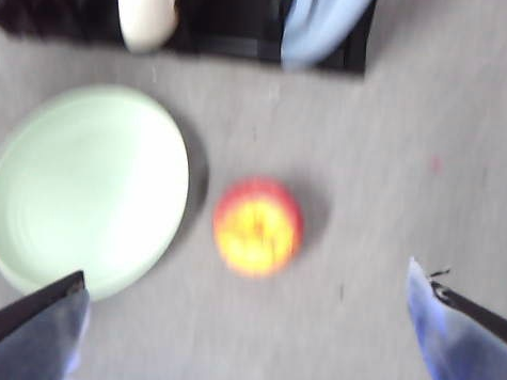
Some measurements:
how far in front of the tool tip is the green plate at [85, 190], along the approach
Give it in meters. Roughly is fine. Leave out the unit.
0.31
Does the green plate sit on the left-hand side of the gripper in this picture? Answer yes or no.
Yes.
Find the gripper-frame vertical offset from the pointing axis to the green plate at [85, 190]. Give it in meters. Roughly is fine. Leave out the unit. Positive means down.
0.09
